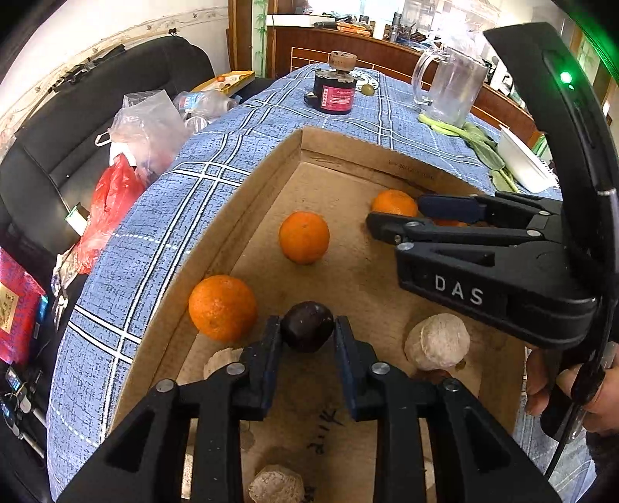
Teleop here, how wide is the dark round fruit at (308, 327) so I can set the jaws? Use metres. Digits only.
0.028
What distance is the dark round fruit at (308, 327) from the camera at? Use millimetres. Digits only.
112
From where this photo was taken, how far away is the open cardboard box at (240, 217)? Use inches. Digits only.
5.7
